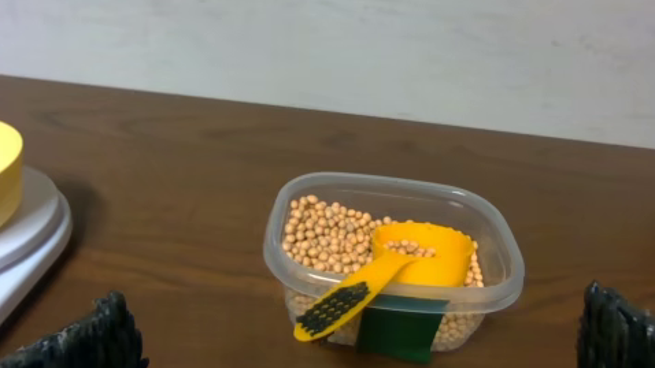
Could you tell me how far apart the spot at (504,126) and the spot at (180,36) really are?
455 mm
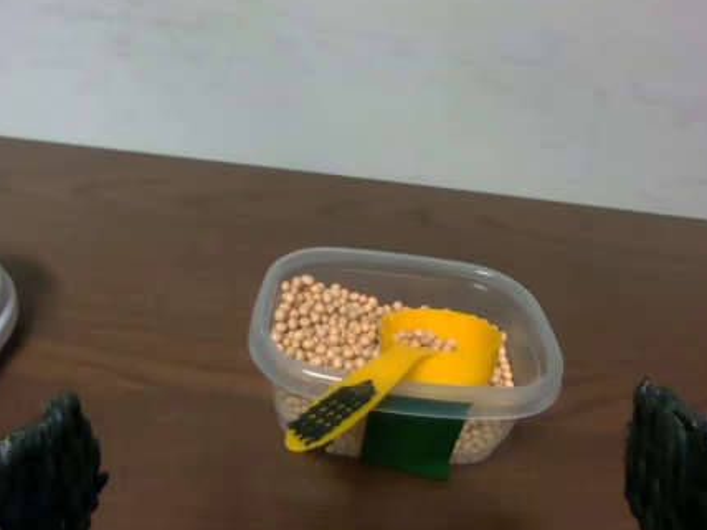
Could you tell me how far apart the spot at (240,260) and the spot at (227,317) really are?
77 mm
